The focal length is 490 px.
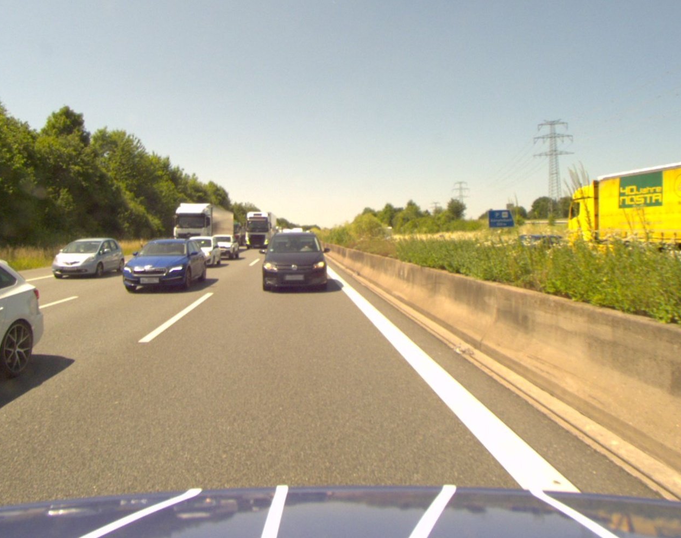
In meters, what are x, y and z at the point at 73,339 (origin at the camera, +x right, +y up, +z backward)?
(-4.47, -1.18, -7.83)

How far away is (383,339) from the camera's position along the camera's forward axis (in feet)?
25.9

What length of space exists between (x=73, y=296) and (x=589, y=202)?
1268cm

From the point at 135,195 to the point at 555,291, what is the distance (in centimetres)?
5403

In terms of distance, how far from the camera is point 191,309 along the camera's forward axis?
1090 cm

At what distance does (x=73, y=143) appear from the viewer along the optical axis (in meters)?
41.8

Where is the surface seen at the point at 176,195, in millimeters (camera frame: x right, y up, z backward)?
(-24485, 10820, -69589)

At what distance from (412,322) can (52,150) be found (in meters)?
41.6

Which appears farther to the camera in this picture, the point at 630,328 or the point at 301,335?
the point at 301,335

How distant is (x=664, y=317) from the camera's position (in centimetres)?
398

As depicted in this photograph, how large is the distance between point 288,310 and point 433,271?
322cm

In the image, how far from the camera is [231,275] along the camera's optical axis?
19.5 metres

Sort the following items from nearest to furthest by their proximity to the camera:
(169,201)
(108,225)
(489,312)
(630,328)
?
1. (630,328)
2. (489,312)
3. (108,225)
4. (169,201)

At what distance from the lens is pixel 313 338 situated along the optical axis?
26.2ft

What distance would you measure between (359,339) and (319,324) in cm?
132

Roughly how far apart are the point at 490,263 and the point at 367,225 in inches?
593

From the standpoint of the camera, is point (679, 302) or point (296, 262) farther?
point (296, 262)

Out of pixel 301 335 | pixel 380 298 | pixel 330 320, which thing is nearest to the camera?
pixel 301 335

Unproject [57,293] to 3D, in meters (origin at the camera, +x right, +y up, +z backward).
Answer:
(-8.42, -0.75, -13.79)

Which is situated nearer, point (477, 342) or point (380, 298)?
point (477, 342)

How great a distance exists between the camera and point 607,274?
198 inches

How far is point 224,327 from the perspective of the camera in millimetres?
8906

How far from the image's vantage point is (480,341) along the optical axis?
22.5ft
